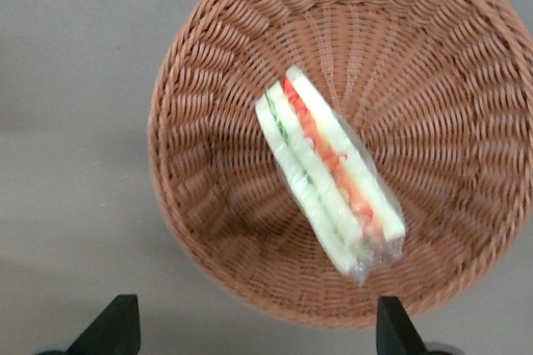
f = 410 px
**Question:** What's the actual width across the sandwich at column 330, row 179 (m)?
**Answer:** Somewhere near 0.054 m.

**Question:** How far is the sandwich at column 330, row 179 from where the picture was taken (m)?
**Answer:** It's roughly 0.256 m from the lens.

